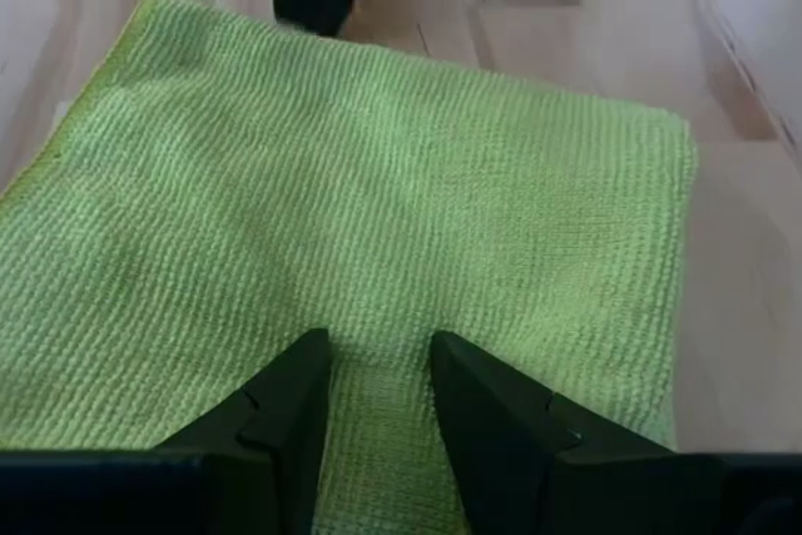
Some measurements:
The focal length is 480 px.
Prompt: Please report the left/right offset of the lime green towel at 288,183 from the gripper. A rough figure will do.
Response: Around 2 cm to the left.

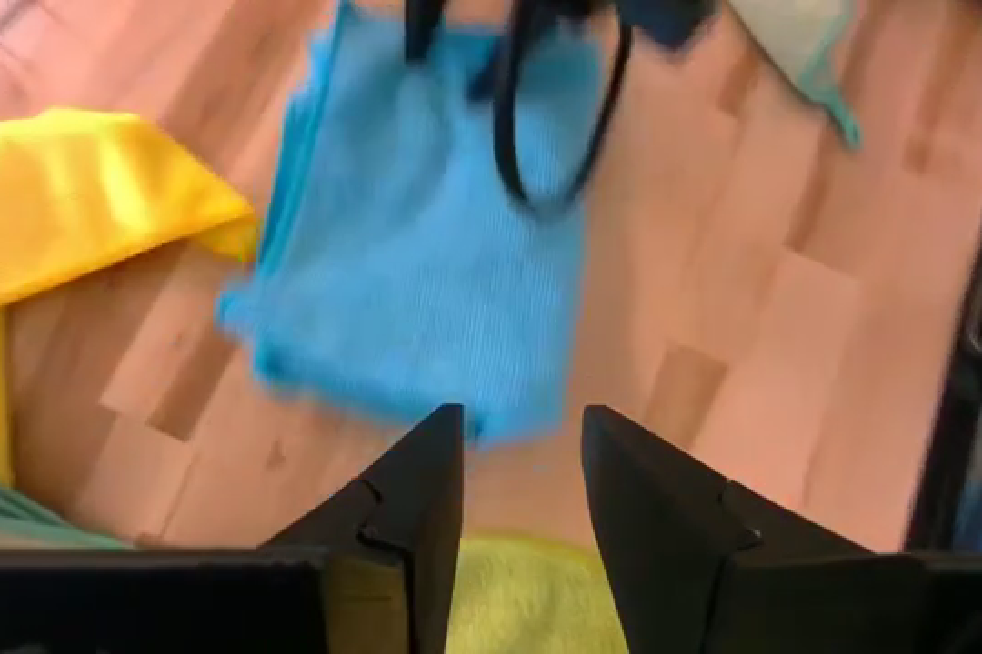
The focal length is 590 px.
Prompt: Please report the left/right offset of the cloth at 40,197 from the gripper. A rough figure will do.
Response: Around 19 cm to the left.

